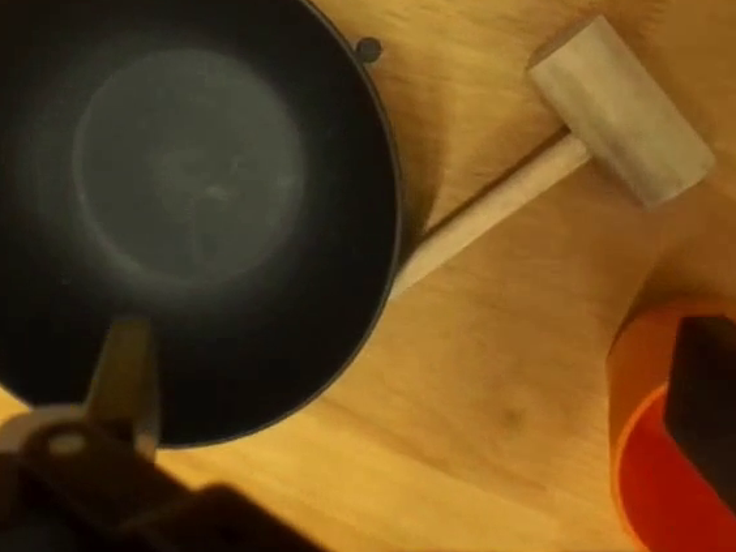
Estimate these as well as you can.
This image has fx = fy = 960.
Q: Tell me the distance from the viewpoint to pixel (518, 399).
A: 38.6 cm.
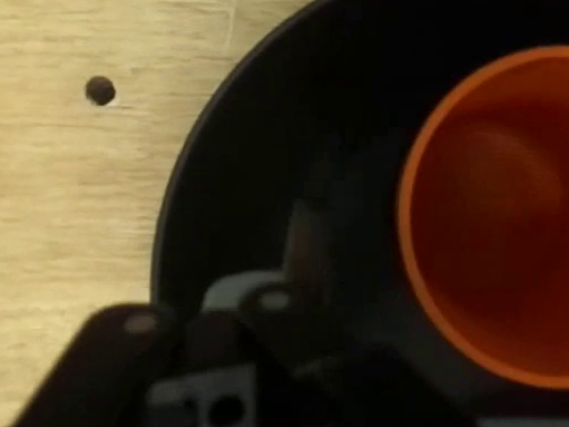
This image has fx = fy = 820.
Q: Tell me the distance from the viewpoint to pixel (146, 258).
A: 27.6 cm.
